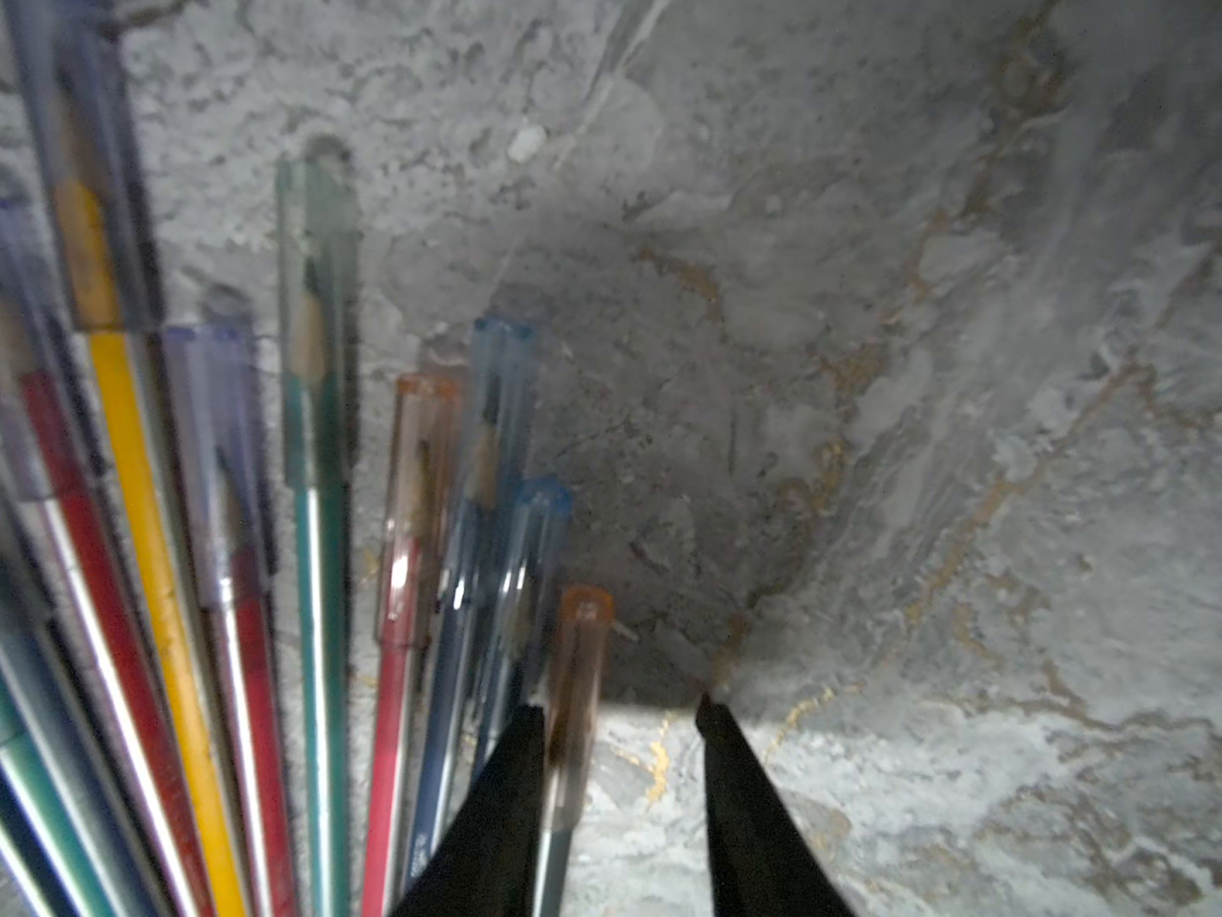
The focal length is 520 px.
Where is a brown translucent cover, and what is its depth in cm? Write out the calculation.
Location: (584, 624)
Edge pixels: (552, 830), (591, 586)
Apparent size = √((591 − 552)² + (830 − 586)²) = 247 px
True size ≈ 4.9 cm
Depth = focal length × true size / apparent size = 520 × 4.9 / 247 = 10.3 cm
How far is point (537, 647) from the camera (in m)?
0.101
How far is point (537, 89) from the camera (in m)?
0.079
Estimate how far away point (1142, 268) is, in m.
0.082
